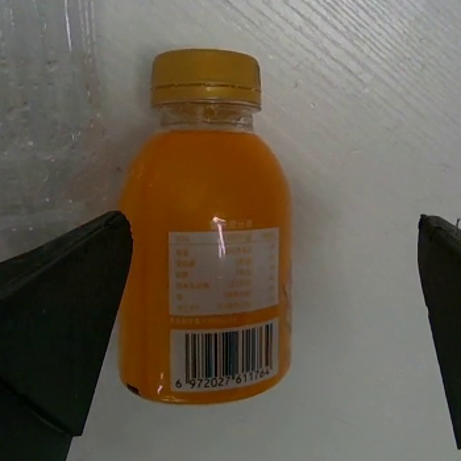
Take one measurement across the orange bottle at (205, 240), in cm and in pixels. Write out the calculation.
Real size ≈ 11.4 cm
Opposite edges: (205, 50), (205, 402)
Size in the image = 402 − 50 = 352 px
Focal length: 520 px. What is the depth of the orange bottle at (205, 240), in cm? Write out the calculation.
Distance = focal length × real size ÷ size in the image = 520 × 11.4 ÷ 352 = 16.8 cm
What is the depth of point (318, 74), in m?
0.218
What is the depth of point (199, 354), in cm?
16.2
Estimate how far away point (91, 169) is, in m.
0.209
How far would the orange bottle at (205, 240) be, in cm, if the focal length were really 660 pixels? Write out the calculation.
Distance = focal length × real size ÷ size in the image = 660 × 11.4 ÷ 352 = 21.4 cm
